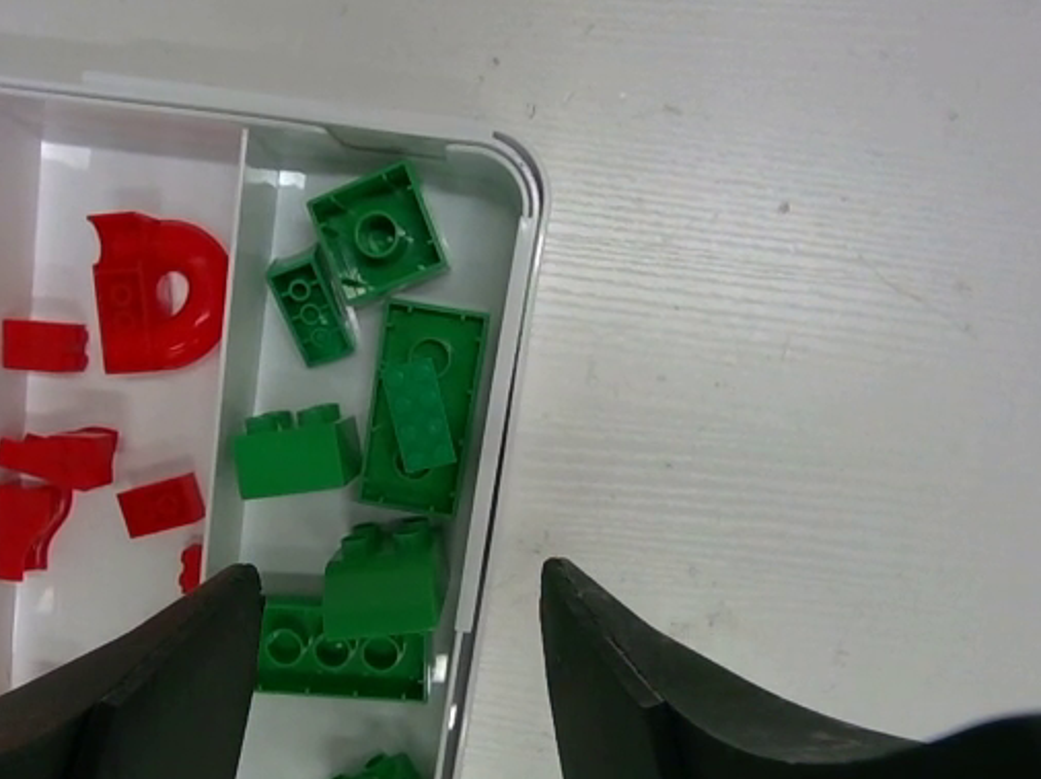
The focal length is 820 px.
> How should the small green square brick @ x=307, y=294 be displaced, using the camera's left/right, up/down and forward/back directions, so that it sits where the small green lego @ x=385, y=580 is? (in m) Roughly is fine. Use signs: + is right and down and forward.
0.02, 0.08, -0.01
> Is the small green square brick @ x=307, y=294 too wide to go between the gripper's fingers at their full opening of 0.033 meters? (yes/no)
no
